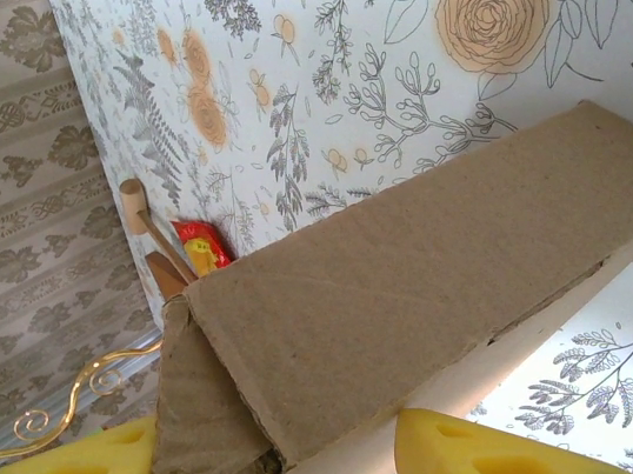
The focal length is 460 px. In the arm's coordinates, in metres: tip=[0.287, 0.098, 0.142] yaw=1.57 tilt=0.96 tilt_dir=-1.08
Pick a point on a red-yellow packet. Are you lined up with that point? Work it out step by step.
Red-yellow packet: at (200, 238)
Where the gripper would land if lowered straight down: (291, 433)
Gap right in the image ≈ -0.263 m
Gap up in the image ≈ -0.214 m, ignoring height (the point only appears above the landing spot because of the viewpoint)
Image right, in the arm's axes = (cos(yaw), sin(yaw)) = (cos(1.57), sin(1.57)) = (0.001, 1.000)
Image up, in the arm's axes = (-sin(yaw), cos(yaw)) = (-1.000, 0.001)
Move = gap right × image right + gap up × image up = -0.263 × (0.001, 1.000) + (-0.214) × (-1.000, 0.001) = (0.214, -0.263) m
Target = tip + move = (0.287, 0.098) + (0.214, -0.263) = (0.501, -0.165) m
Distance to move = √(0.214² + (-0.263)²) = 0.339 m
Lined up (within 0.02 m)? 0.339 ≥ 0.02, so no
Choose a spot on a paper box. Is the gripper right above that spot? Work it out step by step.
Paper box: at (414, 296)
Where the gripper would land if lowered straight down: (291, 433)
Gap right in the image ≈ 0.002 m
Gap up in the image ≈ 0.022 m
Image right, in the arm's axes = (cos(yaw), sin(yaw)) = (cos(1.57), sin(1.57)) = (0.001, 1.000)
Image up, in the arm's axes = (-sin(yaw), cos(yaw)) = (-1.000, 0.001)
Move = gap right × image right + gap up × image up = 0.002 × (0.001, 1.000) + 0.022 × (-1.000, 0.001) = (-0.022, 0.002) m
Target = tip + move = (0.287, 0.098) + (-0.022, 0.002) = (0.265, 0.100) m
Distance to move = √((-0.022)² + 0.002²) = 0.022 m
Lined up (within 0.02 m)? 0.022 ≥ 0.02, so no
